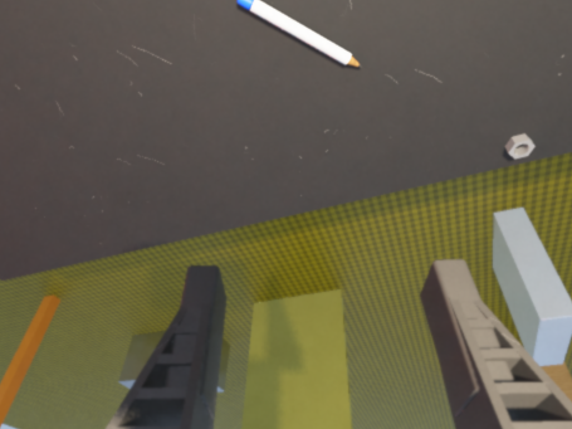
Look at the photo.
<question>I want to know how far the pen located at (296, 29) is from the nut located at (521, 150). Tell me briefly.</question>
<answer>They're about 20.2 centimeters apart.</answer>
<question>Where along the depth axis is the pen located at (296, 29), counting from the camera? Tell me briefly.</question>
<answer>Approximately 25.3 centimeters.</answer>
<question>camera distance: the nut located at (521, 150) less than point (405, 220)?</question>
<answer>yes</answer>
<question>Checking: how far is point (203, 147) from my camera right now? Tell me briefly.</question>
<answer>It's roughly 33.2 centimeters from the lens.</answer>
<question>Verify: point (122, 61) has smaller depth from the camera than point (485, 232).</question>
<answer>yes</answer>
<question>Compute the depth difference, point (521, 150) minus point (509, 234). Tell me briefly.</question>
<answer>Estimated -125.2 centimeters.</answer>
